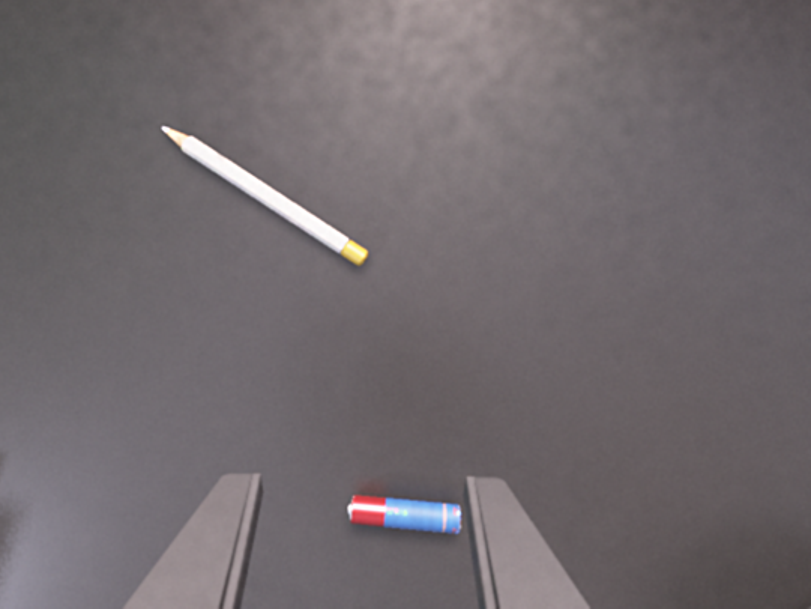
Euclidean distance to the pencil at (x=269, y=197) from fingertips:
142 millimeters
the battery at (x=404, y=515) lateral offset from jaws:
right by 13 millimeters
approach-axis distance from the fingertips to the battery at (x=404, y=515):
57 millimeters
point (x=756, y=143) distance (gripper tips):
223 millimeters
gap fingertips point (x=455, y=331):
125 millimeters
